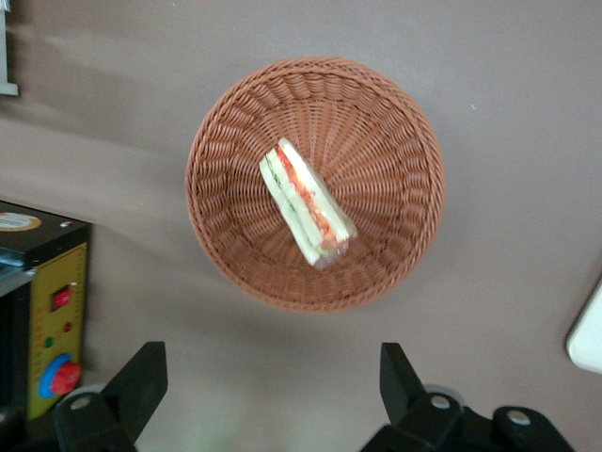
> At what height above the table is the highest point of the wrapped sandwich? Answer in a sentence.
Its top is 0.12 metres up.
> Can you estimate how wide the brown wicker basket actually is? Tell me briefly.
Approximately 0.29 metres.
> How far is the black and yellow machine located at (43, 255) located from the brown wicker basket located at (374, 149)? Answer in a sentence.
The distance is about 0.40 metres.
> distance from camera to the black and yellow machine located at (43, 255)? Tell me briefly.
0.41 metres or so.
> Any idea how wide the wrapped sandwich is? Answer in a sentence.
It's about 0.05 metres across.
